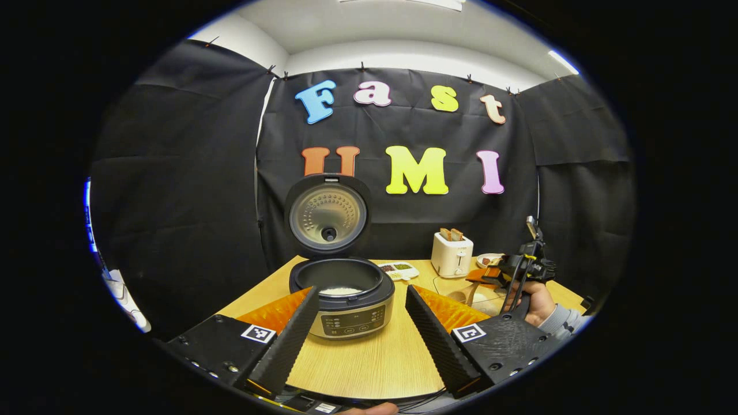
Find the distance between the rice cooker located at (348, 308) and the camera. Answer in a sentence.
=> The estimated depth of the rice cooker located at (348, 308) from the camera is 26.7 centimetres.
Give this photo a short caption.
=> Gripper facing an open rice cooker
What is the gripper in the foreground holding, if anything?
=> Nothing, its jaws are open
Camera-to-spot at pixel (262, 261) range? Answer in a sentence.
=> The z-distance from the camera to the spot at pixel (262, 261) is 89.3 centimetres.
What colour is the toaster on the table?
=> White
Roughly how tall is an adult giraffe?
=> An adult giraffe is usually about 4.3 to 5.7 metres tall.
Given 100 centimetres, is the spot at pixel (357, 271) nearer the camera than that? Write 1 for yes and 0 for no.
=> 1
